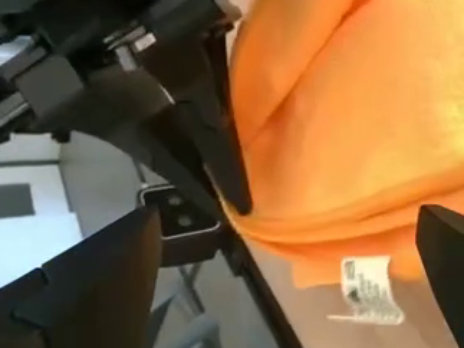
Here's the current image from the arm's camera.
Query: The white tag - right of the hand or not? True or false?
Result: True
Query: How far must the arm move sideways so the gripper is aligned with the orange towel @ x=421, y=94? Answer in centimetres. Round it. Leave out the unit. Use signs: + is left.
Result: -4
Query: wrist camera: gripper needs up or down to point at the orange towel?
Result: up
